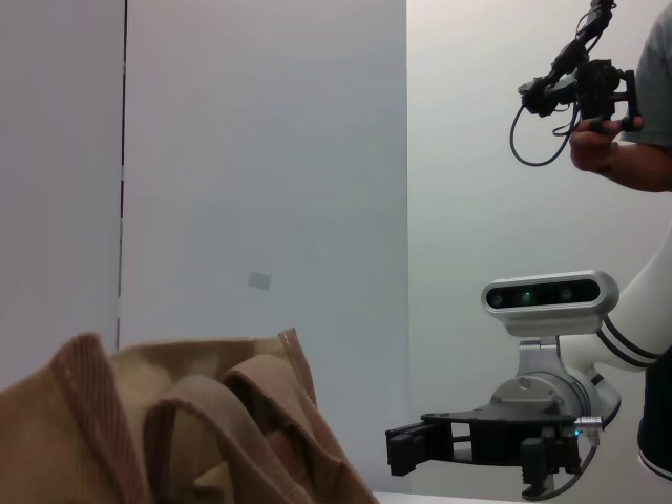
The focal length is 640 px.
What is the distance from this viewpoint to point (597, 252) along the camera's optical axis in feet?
5.462

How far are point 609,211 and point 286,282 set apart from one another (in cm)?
111.6

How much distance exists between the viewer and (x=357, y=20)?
0.921 metres

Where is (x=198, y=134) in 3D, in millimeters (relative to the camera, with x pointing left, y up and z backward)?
(189, 175, -933)

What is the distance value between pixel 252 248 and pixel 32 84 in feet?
1.116

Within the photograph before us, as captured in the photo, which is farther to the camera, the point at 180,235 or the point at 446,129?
the point at 446,129

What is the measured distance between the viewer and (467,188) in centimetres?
172.6

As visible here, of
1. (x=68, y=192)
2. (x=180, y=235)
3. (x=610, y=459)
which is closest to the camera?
(x=68, y=192)

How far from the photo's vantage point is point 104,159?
905 mm

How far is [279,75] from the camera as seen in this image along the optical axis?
0.926 m

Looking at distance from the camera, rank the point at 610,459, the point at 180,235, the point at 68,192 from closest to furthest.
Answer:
the point at 68,192 < the point at 180,235 < the point at 610,459

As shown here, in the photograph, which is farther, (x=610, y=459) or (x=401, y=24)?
(x=610, y=459)

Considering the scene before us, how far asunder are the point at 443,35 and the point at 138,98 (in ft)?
3.538

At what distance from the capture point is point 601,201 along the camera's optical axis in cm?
167.7

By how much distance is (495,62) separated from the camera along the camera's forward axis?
5.717ft

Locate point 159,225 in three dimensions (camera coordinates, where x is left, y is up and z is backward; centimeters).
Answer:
(24.5, 4.3, -92.6)

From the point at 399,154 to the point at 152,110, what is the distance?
0.368m

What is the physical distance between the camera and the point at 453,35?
69.49 inches

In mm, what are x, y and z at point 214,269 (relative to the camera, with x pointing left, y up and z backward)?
(162, -21, -908)

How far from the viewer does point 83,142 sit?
85.9cm

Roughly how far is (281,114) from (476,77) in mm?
990

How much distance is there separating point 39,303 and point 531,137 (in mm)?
1366
